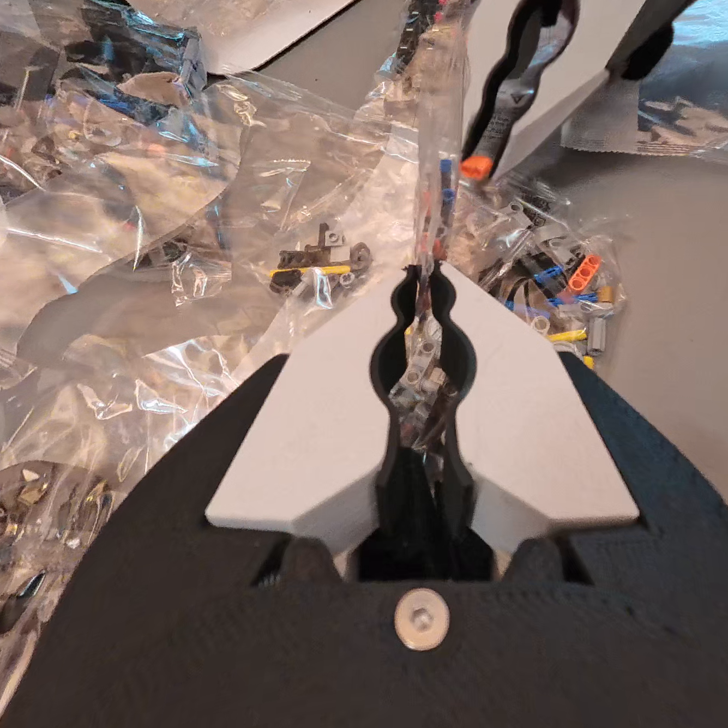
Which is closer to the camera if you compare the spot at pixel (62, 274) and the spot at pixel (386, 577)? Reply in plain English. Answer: Looks like the spot at pixel (386, 577).
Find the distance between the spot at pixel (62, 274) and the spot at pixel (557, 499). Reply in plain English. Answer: Around 222 mm, point to point.
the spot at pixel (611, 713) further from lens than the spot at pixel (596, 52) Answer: nope
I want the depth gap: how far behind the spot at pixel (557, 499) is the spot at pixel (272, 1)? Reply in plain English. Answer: Something like 226 mm.
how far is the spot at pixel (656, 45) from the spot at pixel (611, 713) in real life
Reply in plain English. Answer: Best guess: 237 mm.
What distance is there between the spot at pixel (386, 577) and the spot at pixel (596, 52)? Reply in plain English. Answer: It comes to 218 mm.
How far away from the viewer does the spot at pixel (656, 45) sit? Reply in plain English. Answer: It's about 162 mm away.
